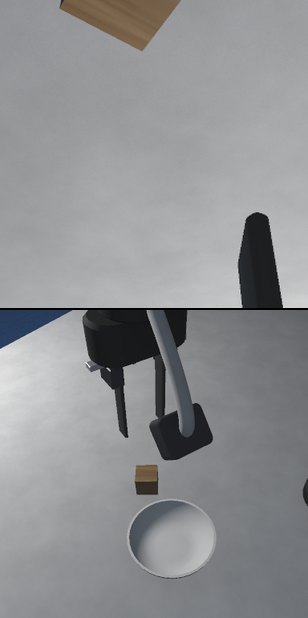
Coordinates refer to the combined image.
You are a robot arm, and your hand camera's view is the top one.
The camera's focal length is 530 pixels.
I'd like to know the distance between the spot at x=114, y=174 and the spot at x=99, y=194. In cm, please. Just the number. 2.0
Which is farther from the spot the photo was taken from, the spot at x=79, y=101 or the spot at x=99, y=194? spot at x=99, y=194
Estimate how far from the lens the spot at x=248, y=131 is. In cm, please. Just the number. 26.2
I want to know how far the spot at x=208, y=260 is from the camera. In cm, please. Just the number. 35.3
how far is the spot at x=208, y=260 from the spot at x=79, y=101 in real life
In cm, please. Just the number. 16.0
